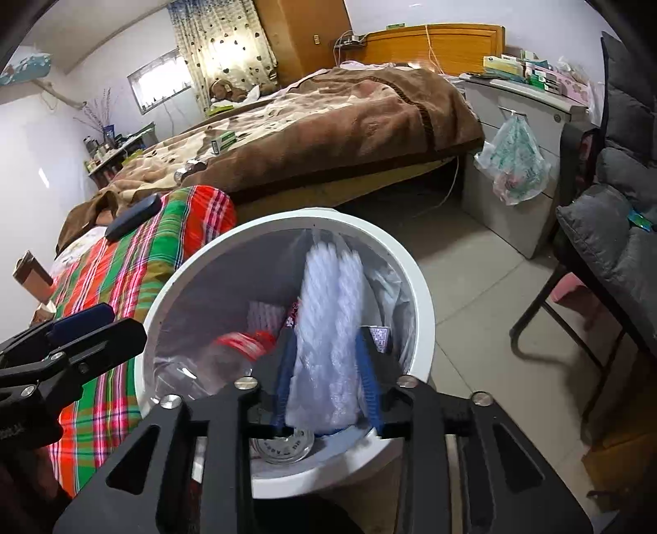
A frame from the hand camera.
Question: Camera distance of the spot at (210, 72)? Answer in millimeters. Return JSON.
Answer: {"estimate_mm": 1752}

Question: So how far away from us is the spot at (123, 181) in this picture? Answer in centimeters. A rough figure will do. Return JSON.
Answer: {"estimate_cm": 81}

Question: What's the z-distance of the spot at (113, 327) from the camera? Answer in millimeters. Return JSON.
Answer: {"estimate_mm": 83}

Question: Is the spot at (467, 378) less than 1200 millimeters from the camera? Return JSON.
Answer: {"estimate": true}

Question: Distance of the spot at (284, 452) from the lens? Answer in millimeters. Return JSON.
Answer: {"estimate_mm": 152}

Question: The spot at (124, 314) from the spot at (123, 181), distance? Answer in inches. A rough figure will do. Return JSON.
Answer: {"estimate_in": 39}

